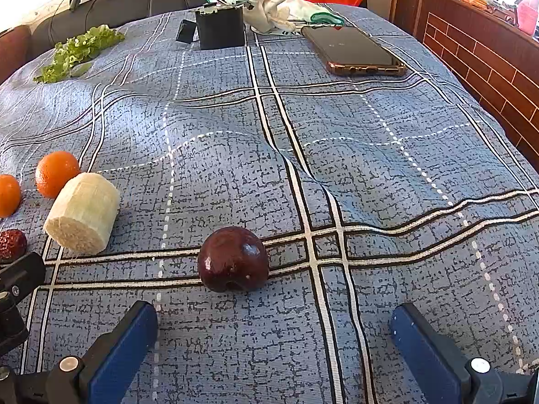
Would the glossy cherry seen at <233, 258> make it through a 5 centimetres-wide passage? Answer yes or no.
yes
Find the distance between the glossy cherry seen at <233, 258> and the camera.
around 4.2 inches
